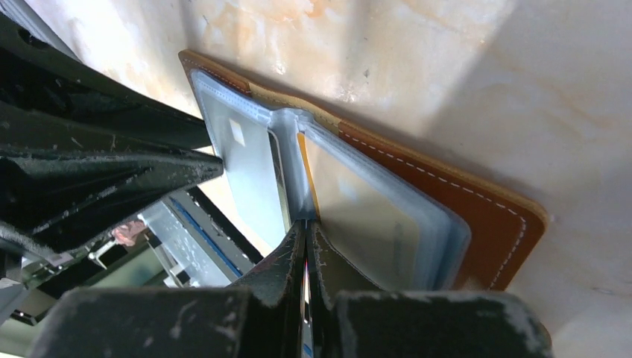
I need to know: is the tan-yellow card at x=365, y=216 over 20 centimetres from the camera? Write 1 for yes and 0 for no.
0
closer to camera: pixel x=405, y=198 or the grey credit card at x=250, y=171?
Closer: pixel x=405, y=198
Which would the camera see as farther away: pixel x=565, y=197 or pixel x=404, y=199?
The more distant is pixel x=404, y=199.
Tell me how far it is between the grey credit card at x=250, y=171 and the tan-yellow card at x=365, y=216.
The distance is about 6.7 centimetres.
